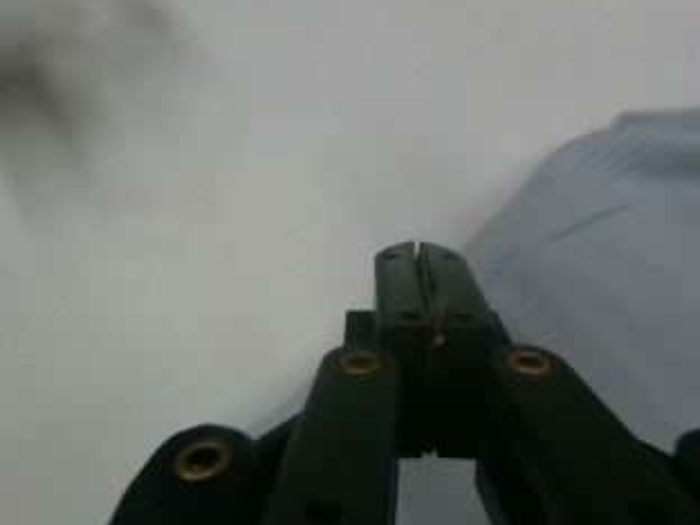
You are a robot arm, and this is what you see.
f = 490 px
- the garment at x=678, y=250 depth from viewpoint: 159 mm
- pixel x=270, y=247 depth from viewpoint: 222 mm
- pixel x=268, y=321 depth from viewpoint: 206 mm
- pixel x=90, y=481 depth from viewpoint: 183 mm
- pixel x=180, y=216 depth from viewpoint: 235 mm
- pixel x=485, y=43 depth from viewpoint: 269 mm
